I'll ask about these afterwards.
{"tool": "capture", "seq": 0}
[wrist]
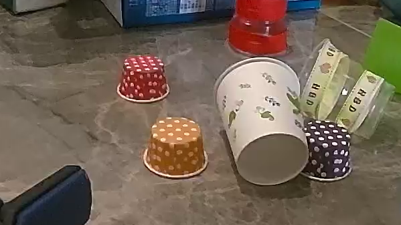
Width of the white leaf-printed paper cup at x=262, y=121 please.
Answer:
6.0 centimeters
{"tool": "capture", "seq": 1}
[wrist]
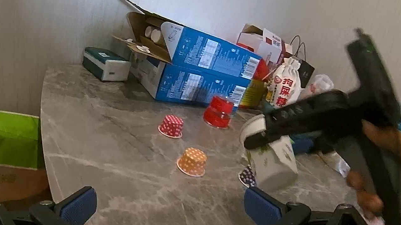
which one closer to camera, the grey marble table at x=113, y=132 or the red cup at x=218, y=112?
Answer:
the grey marble table
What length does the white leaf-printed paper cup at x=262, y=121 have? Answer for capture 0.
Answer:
10.2 centimeters
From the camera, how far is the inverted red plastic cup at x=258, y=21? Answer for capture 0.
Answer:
56.6 centimeters
